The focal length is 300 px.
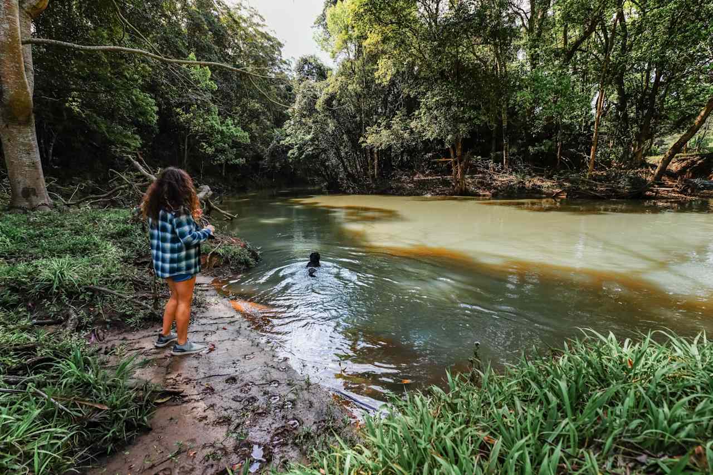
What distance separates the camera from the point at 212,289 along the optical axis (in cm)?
511

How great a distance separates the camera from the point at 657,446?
1.21 m

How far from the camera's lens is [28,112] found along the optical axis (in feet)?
17.9

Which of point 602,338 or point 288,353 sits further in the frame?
point 288,353

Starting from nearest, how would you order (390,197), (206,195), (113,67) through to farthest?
1. (206,195)
2. (113,67)
3. (390,197)

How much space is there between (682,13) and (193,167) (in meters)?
29.6

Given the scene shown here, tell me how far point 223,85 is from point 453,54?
42.7ft

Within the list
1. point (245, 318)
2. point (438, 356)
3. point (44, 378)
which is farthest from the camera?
point (245, 318)

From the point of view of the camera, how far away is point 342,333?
3822 mm

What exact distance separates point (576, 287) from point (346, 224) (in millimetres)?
7985

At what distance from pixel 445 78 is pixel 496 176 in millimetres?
6332

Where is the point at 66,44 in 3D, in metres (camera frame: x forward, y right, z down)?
(4.74, -4.55, -3.02)

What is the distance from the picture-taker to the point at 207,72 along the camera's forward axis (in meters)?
13.2

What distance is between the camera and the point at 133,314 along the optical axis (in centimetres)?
332

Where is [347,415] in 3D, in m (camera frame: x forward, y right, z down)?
(2.31, -0.07, 1.36)

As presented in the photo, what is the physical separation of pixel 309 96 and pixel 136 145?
1244cm

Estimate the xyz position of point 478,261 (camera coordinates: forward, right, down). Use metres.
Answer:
(6.46, 2.60, 0.51)

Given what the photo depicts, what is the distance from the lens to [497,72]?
1560 centimetres

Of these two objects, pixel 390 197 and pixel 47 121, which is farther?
pixel 390 197

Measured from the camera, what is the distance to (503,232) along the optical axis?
904 centimetres

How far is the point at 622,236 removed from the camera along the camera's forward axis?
7898mm

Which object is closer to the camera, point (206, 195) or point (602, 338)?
point (602, 338)

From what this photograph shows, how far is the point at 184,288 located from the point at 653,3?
1804cm
